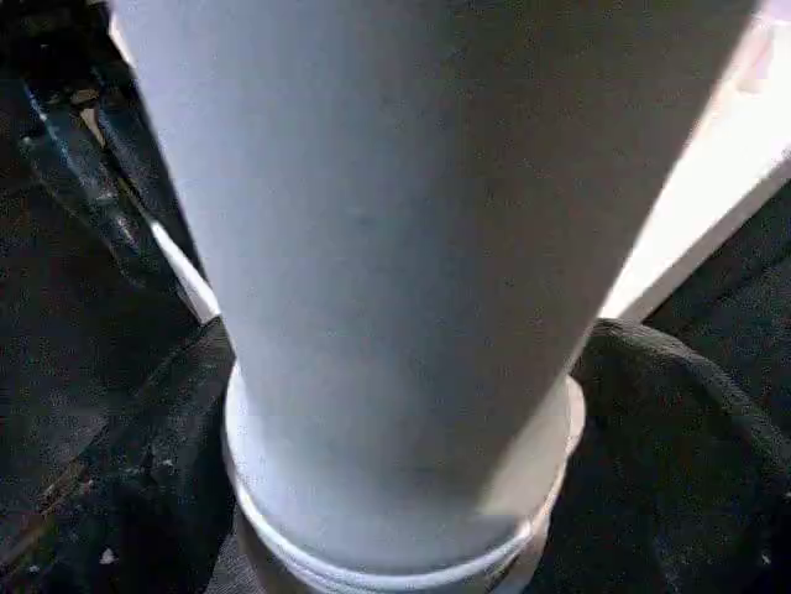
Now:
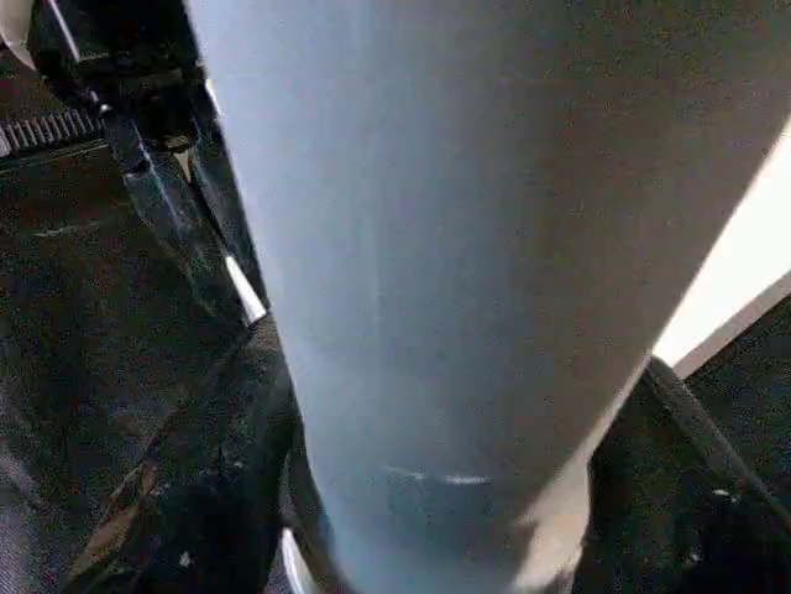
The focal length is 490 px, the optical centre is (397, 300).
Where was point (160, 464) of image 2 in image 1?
on the gripper
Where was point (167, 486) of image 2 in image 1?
on the gripper
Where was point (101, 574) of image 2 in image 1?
on the gripper
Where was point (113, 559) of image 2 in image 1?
on the gripper
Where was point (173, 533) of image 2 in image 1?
on the gripper
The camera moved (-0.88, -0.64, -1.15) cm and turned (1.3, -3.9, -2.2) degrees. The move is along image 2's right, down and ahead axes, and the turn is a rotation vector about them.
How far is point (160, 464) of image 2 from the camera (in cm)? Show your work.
Same point in image 1: it moves with the camera, so can't triangulate
Depth by eye: about 6.6 cm
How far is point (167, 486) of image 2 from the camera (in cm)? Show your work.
Same point in image 1: it moves with the camera, so can't triangulate
Depth by eye: about 6.3 cm
